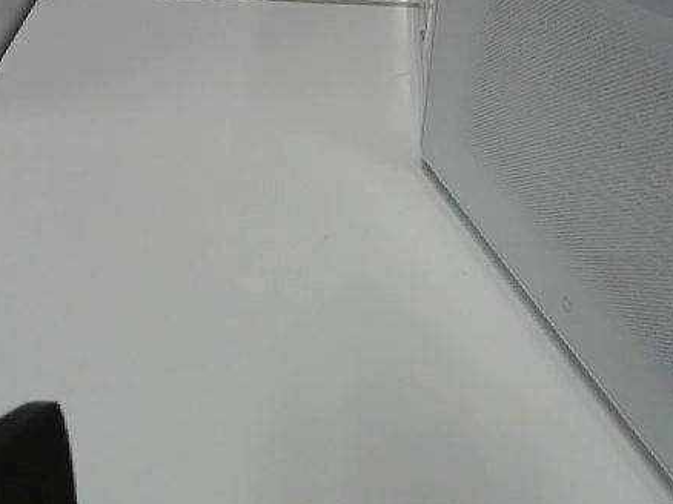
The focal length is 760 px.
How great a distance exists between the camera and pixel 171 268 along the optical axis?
455 millimetres

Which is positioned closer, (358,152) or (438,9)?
(438,9)

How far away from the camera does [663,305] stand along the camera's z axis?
1.102ft

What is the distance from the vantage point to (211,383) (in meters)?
0.399

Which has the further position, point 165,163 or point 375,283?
point 165,163

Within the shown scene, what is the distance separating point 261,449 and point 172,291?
0.117 meters

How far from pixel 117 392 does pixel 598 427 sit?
0.245 metres

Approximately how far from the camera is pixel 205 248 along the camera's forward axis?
467 millimetres

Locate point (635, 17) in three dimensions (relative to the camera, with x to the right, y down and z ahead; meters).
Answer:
(0.120, -0.094, 0.301)

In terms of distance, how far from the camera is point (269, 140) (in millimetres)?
536

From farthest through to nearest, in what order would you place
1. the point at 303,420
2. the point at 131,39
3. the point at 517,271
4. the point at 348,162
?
the point at 131,39
the point at 348,162
the point at 517,271
the point at 303,420

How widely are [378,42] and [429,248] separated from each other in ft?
0.743

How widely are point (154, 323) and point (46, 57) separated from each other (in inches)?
11.39

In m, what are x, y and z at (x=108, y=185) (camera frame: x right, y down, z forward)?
(-0.148, -0.043, 0.505)

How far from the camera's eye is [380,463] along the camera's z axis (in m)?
0.366

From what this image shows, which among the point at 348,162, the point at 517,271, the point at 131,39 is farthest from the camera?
the point at 131,39

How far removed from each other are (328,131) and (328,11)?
0.520ft

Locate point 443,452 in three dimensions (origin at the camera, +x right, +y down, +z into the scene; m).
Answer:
(0.052, 0.098, 0.370)

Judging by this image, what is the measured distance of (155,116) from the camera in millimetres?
556

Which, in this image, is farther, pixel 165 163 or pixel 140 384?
pixel 165 163

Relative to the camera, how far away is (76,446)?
0.375m

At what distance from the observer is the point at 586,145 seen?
0.353 meters

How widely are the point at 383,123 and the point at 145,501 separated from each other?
1.007 feet
